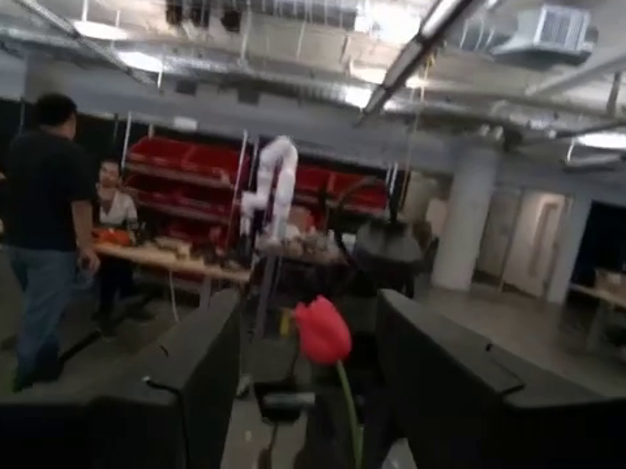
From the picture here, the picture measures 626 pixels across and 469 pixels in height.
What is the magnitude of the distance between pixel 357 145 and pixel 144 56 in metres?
2.678

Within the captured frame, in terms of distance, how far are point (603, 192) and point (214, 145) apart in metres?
4.846

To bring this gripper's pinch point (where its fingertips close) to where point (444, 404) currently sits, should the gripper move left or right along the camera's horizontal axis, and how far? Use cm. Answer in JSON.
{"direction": "right", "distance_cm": 2.2}

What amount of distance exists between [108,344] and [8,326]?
2.335 feet

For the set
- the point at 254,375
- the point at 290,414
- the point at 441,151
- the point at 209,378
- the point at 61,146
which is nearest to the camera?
the point at 209,378

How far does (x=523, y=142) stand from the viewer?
5686 millimetres

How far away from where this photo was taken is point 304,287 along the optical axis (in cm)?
287.2

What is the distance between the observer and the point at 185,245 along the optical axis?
118.09 inches

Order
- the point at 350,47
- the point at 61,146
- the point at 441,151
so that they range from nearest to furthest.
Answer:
the point at 61,146 < the point at 350,47 < the point at 441,151

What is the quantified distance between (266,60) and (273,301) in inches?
102.66

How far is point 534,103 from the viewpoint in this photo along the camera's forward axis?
14.290ft

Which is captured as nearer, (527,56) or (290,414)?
(290,414)

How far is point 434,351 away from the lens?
0.076 metres

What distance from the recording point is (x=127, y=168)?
3769 mm

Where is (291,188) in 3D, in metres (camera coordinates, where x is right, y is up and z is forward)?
(-0.129, 0.263, 2.410)

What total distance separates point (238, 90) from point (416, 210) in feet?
8.943

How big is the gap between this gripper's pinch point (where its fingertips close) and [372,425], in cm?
25.9

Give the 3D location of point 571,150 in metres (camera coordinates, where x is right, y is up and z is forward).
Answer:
(3.265, 1.066, 5.640)

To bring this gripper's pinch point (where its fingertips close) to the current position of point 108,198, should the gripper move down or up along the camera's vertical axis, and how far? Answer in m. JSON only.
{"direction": "up", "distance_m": 0.310}

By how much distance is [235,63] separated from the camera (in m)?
4.319

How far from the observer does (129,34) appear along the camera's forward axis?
3928 millimetres

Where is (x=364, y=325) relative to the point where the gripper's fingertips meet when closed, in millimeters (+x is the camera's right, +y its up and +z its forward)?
(41, -55, 243)

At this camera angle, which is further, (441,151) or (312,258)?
(441,151)

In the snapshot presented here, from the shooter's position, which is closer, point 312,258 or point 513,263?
point 312,258

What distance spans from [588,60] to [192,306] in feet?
12.751

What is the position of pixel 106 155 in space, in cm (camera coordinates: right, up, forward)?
(-204.7, 78.1, 400.5)

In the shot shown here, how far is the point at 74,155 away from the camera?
1.923 meters
